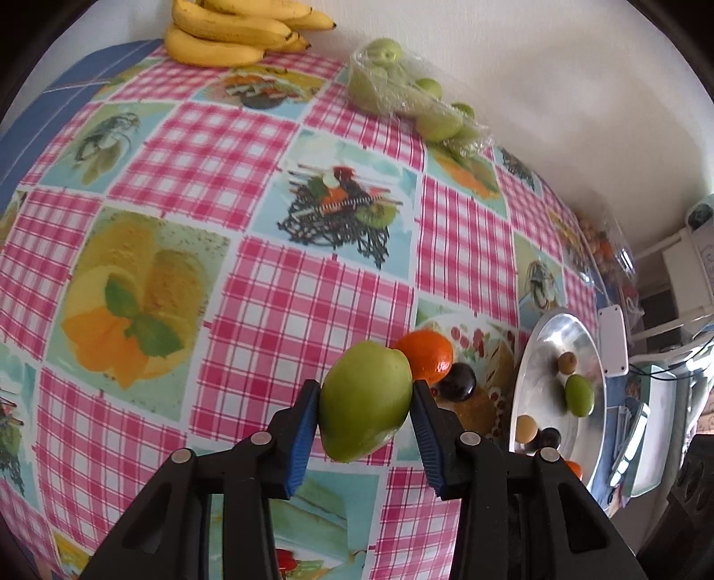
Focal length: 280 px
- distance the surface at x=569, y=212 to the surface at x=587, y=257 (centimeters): 9.7
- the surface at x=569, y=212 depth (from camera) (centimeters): 39.9
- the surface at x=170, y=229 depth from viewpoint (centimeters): 13.9
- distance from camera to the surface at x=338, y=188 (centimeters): 19.6
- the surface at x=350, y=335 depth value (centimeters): 17.0
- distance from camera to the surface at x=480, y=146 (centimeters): 24.0
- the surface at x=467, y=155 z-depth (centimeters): 25.9
